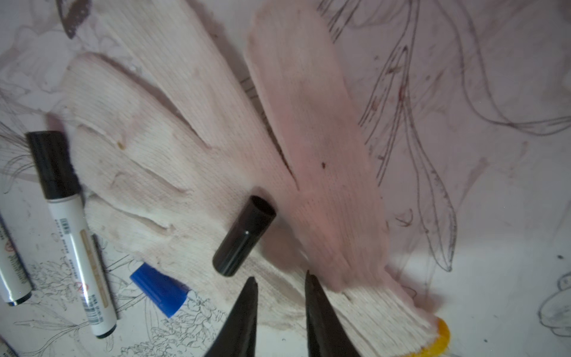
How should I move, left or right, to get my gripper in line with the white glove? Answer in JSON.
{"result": "left"}

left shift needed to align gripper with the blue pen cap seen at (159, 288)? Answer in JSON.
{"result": true}

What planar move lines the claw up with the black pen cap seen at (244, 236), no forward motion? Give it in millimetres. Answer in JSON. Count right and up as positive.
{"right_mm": -16, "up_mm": 27}

